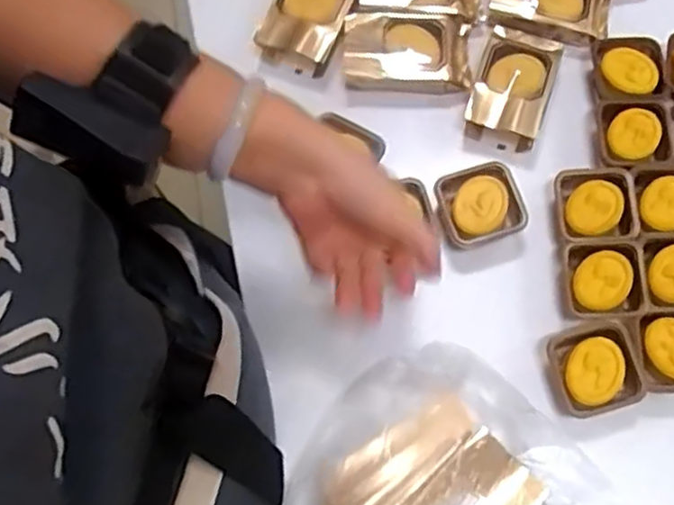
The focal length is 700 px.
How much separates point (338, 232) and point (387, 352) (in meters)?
0.111

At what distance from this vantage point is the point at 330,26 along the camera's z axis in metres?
0.637

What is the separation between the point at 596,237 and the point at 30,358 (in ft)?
1.334

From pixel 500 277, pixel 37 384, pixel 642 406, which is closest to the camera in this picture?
pixel 37 384

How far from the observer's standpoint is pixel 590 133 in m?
0.590

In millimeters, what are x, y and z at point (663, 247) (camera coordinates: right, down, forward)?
(263, -4, 528)

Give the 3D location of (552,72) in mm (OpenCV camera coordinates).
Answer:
(195, -163, 609)

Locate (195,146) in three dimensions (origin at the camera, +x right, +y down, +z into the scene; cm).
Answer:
(-7.9, -6.2, 43.4)

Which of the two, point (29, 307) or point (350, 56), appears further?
point (350, 56)

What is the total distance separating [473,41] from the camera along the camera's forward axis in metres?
0.650

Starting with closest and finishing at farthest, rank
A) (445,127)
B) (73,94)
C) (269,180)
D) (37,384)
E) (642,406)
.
(37,384) → (73,94) → (269,180) → (642,406) → (445,127)

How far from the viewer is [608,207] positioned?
1.758ft

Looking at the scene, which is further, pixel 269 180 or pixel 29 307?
pixel 269 180

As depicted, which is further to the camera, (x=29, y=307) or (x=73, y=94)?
(x=73, y=94)

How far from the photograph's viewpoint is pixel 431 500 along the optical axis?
454 mm

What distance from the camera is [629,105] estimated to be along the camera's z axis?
1.902 ft

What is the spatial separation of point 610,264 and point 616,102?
159 millimetres

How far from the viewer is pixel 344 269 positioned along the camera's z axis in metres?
0.489

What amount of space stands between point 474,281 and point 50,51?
32.8cm

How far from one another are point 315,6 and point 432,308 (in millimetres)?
300

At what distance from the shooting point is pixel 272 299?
1.874ft

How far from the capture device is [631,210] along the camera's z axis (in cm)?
53.4

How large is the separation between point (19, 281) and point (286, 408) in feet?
0.911
